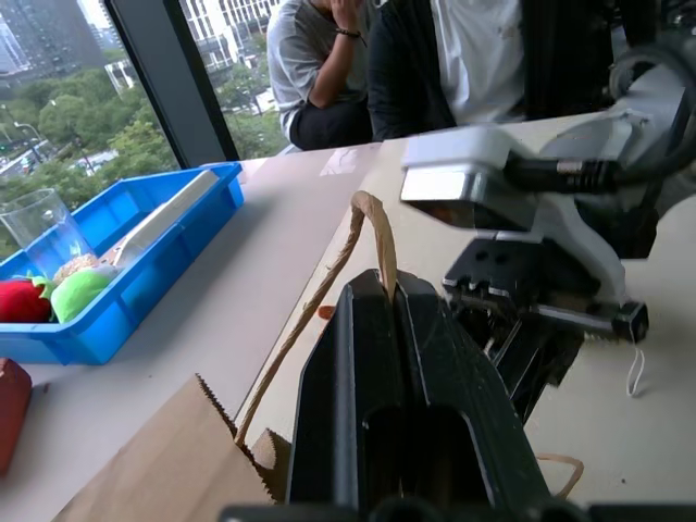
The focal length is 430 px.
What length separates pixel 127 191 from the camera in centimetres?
67.0

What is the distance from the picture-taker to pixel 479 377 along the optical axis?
0.064m

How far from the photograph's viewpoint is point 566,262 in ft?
0.549

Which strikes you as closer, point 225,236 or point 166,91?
point 225,236

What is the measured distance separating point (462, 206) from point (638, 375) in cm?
18.9

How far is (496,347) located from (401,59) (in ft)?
2.762

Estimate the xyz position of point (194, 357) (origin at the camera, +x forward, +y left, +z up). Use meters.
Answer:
(0.383, 0.133, -0.080)

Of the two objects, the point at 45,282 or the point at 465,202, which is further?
the point at 45,282

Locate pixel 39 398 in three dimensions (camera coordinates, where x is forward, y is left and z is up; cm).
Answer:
(39.1, 27.6, -11.9)

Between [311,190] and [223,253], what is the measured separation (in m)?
0.166

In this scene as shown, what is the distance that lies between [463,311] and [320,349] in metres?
0.118

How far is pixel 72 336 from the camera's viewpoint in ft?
1.227

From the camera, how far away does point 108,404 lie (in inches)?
14.40

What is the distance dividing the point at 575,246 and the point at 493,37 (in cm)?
85.4

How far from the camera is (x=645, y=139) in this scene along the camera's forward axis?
18.3 centimetres

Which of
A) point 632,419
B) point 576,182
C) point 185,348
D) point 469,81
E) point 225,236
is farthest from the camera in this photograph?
point 469,81

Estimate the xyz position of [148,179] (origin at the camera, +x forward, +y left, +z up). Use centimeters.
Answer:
(65.4, 29.8, 13.2)

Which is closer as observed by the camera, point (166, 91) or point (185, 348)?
point (185, 348)

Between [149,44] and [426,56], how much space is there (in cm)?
57.8

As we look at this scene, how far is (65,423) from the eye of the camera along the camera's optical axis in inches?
14.21

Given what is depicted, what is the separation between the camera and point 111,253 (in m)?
0.511

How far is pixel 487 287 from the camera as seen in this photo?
0.167 meters

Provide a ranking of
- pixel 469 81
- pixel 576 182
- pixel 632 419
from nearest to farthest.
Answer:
pixel 576 182 < pixel 632 419 < pixel 469 81
